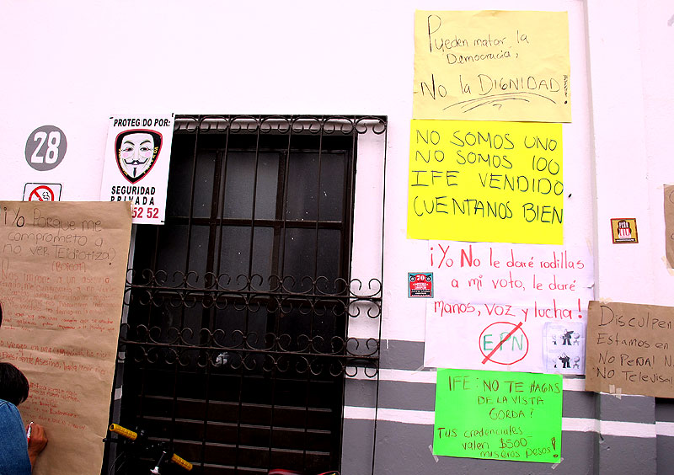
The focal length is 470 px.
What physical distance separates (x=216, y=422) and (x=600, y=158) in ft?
10.5

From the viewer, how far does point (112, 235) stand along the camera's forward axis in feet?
10.6

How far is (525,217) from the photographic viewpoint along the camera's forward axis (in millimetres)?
3152

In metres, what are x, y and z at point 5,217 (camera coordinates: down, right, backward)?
(-0.14, -2.38, -3.36)

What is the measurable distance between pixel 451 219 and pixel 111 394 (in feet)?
8.46

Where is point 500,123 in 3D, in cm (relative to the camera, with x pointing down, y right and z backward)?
(-79, 113, -325)

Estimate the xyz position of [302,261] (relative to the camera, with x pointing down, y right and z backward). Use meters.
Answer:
(0.17, -0.24, -3.36)

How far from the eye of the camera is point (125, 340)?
129 inches

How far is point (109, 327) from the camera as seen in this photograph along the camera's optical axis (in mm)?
3152

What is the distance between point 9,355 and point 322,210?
2.38 m

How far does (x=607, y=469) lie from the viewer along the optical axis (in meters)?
2.90

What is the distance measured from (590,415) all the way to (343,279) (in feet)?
5.97

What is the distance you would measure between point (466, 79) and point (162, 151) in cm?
223

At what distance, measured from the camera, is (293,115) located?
3289mm

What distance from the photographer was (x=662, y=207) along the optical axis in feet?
10.2

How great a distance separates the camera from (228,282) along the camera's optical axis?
3.34 metres

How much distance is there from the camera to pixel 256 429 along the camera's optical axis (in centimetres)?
326

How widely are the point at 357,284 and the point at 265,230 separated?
80cm
